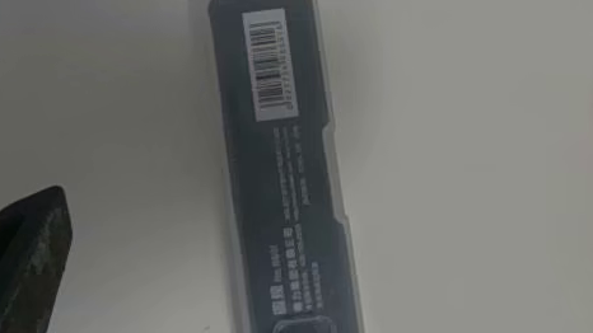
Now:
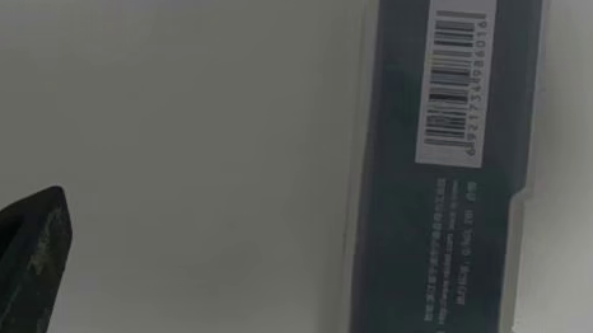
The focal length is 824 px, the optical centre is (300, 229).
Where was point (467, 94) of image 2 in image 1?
[279, 72]
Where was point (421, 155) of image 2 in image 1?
[259, 116]
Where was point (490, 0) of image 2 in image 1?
[280, 11]
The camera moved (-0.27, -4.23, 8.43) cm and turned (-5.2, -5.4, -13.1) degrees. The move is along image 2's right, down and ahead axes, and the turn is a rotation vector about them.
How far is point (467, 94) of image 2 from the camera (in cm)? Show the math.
Same point in image 1: (279, 72)
Lens distortion: small
Without the rotation = (279, 72) rotated by (5.2, 5.4, 13.1) degrees = (402, 1)
Disparity in y = 1 − 94 = -93 px
Pixels from centre = 1 − 229 = -228 px
Depth = (focal length × move down − pixels from centre × move ahead) ÷ disparity = (824 × (-4.23) − (-228) × 8.43) ÷ (-93) = (-3485.52 − (-1922.04)) ÷ (-93) = -1563.48 ÷ (-93) = 16.8 cm
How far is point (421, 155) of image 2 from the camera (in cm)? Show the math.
Same point in image 1: (259, 116)
Lens distortion: small
Without the rotation = (259, 116) rotated by (5.2, 5.4, 13.1) degrees = (372, 41)
Disparity in y = 41 − 155 = -114 px
Pixels from centre = 41 − 229 = -188 px
Depth = (focal length × move down − pixels from centre × move ahead) ÷ disparity = (824 × (-4.23) − (-188) × 8.43) ÷ (-114) = (-3485.52 − (-1584.84)) ÷ (-114) = -1900.68 ÷ (-114) = 16.7 cm
